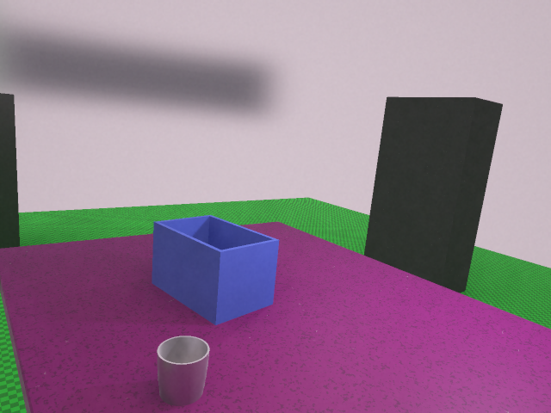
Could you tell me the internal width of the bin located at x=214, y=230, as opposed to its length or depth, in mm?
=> 106
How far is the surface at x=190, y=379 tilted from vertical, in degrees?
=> 4
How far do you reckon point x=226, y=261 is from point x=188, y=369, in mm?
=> 189
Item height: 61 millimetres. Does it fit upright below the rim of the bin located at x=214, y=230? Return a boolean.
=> True
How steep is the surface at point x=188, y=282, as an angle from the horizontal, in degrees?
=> 90
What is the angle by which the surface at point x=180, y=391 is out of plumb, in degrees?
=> 6
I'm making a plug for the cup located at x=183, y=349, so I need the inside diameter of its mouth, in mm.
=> 51
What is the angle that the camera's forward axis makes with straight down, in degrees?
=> 78
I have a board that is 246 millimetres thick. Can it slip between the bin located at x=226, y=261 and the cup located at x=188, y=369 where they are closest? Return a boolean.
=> False
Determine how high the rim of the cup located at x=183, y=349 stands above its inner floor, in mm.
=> 45
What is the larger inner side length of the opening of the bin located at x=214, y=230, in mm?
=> 171
